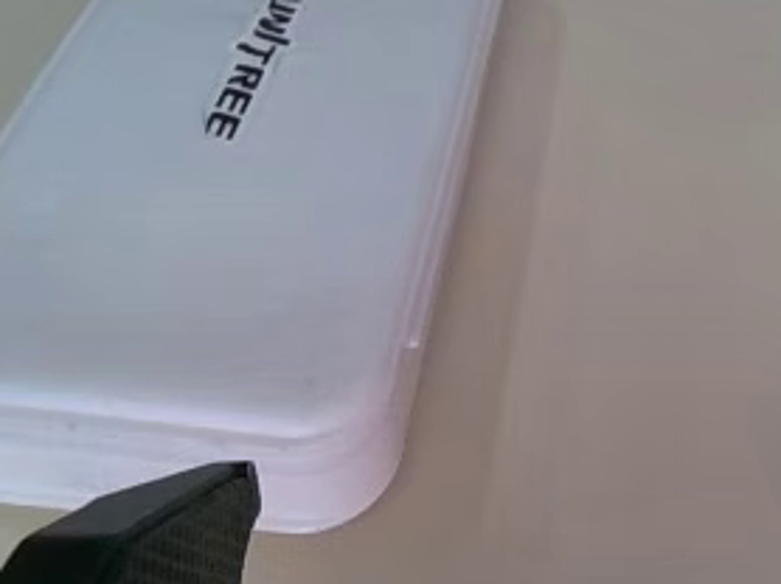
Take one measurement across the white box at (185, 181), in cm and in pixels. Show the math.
Real size ≈ 7.1 cm
Endpoints: (0, 140), (444, 238)
Size in pixels = √((444 - 0)² + (238 - 140)²) = 455 px
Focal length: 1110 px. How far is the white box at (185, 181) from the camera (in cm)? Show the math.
Distance = focal length × real size / size in pixels = 1110 × 7.1 / 455 = 17.3 cm
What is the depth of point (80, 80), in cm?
18.3
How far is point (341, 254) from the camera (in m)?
0.163
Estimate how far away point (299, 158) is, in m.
0.175
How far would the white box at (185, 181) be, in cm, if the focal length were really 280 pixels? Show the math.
Distance = focal length × real size / size in pixels = 280 × 7.1 / 455 = 4.4 cm
